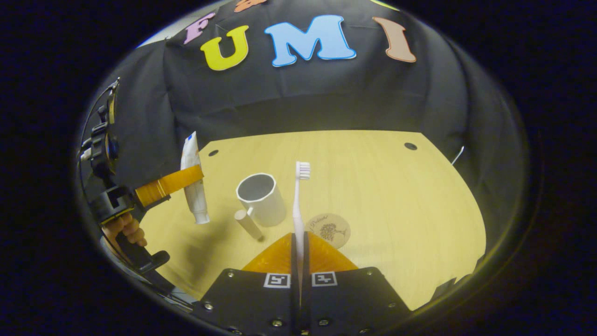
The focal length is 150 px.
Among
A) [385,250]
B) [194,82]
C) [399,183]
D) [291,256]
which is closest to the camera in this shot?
[291,256]

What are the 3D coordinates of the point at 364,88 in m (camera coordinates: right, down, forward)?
(0.261, -0.385, 0.472)

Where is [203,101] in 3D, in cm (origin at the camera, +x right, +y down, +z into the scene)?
(-57.1, -48.4, 65.7)

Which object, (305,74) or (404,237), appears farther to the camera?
(305,74)

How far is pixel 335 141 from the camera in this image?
520 mm

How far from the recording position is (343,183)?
334mm

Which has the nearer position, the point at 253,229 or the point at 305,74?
the point at 253,229

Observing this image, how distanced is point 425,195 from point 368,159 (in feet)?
0.670

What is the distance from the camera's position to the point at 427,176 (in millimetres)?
301

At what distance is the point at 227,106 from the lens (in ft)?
2.195

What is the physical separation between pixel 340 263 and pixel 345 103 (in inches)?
24.87

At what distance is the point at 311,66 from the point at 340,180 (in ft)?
1.741

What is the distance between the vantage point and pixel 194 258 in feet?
0.650

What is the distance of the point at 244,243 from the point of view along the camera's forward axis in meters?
0.233

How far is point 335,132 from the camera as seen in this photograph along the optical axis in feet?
1.925

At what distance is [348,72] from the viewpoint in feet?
1.440

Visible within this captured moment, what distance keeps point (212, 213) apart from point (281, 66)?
68.0 cm

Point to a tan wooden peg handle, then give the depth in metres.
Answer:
(248, 224), 0.187 metres
